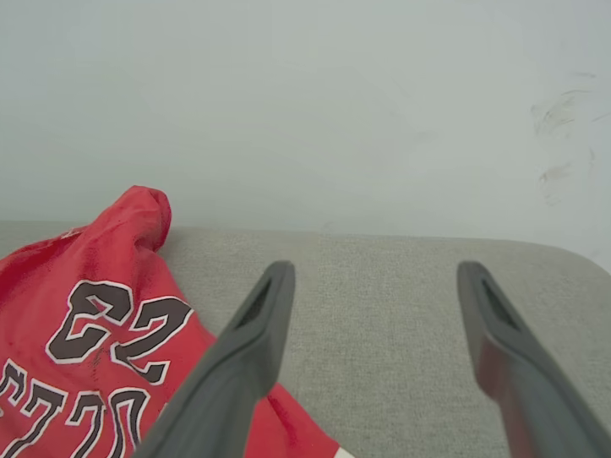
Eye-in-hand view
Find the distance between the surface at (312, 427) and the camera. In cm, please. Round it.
23
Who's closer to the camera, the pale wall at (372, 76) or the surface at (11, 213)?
pale wall at (372, 76)
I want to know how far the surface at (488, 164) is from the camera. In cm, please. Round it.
59
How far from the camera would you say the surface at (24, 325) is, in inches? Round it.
12
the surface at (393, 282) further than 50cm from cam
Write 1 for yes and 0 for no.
0
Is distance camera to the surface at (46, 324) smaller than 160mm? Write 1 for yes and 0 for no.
0
